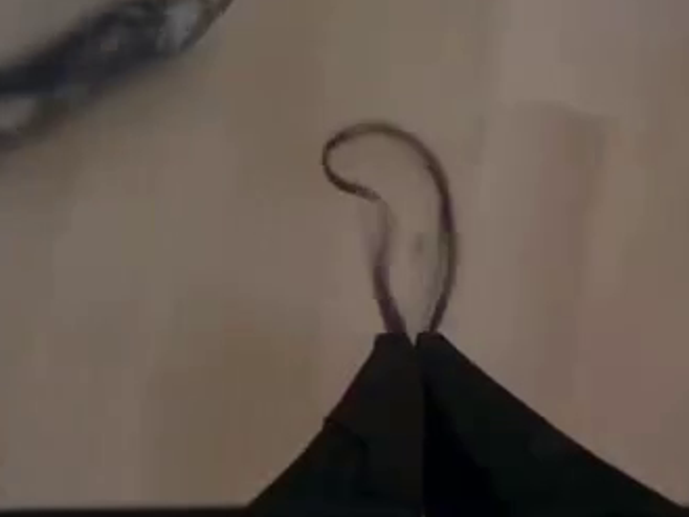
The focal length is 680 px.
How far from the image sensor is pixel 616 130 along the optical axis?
23.1cm

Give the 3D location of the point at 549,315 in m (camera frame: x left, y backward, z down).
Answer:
(-0.067, -0.220, 0.018)

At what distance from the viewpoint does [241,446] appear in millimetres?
206

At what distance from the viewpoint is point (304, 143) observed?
0.220 meters

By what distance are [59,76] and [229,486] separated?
0.138 meters

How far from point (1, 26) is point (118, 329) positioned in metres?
0.104

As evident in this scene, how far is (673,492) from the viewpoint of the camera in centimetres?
21.7

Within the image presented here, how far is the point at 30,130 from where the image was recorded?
0.212m

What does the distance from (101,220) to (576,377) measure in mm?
159

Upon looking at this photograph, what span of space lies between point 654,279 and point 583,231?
0.096ft

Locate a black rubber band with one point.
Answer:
(398, 210)

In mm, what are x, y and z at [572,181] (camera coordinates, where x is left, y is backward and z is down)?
(-78, -227, -26)

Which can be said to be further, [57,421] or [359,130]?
[359,130]

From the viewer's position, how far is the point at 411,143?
0.224 metres

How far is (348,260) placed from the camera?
0.217m

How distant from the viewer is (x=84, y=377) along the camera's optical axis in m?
0.204

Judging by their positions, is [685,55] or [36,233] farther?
[685,55]
